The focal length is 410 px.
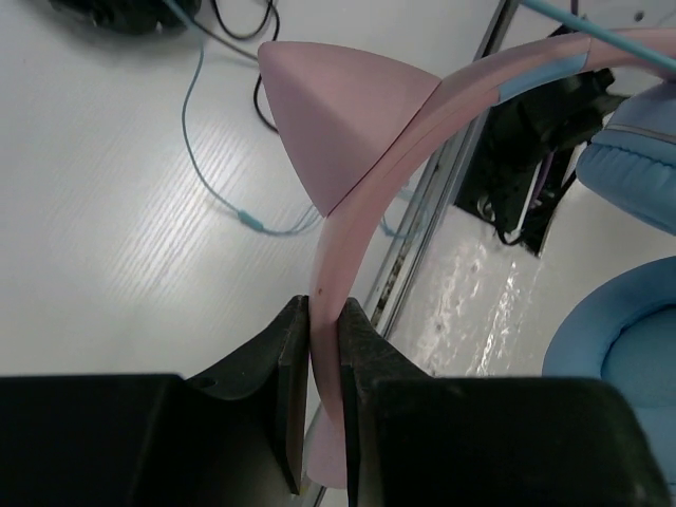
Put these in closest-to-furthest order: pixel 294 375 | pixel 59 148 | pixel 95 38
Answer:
pixel 294 375
pixel 59 148
pixel 95 38

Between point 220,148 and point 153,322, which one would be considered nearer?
point 153,322

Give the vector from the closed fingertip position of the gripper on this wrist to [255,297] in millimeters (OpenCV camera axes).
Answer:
(-71, 18, 222)

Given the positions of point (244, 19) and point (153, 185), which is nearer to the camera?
point (153, 185)

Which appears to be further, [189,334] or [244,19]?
[244,19]

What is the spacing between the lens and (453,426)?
0.031 meters

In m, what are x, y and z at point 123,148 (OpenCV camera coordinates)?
(-0.201, -0.102, 0.378)

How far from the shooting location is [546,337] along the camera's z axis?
41.8 centimetres

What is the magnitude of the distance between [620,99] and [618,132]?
0.791 feet

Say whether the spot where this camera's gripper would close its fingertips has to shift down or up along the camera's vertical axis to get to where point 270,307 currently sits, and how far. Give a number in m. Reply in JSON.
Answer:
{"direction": "down", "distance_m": 0.027}

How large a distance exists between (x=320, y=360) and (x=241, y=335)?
0.818ft

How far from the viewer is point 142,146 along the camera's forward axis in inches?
15.02

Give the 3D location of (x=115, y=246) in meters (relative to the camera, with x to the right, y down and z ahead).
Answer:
(-0.196, -0.011, 0.357)

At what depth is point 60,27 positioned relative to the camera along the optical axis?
392 mm

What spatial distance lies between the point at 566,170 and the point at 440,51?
0.199 m

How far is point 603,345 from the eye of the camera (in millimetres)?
174

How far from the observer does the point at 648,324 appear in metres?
0.167

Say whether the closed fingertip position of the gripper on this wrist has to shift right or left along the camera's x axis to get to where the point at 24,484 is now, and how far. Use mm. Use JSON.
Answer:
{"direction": "left", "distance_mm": 17}

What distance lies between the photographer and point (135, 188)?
0.372m

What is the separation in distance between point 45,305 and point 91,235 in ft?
0.222

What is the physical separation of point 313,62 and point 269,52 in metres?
0.013

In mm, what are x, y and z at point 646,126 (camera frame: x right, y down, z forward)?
(94, -41, 125)

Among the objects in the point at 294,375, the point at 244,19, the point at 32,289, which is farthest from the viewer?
the point at 244,19

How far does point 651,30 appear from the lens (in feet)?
0.365

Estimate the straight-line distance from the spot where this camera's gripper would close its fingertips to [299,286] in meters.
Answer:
0.234

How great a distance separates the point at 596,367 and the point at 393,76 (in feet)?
0.477

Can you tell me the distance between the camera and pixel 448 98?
11.3 centimetres
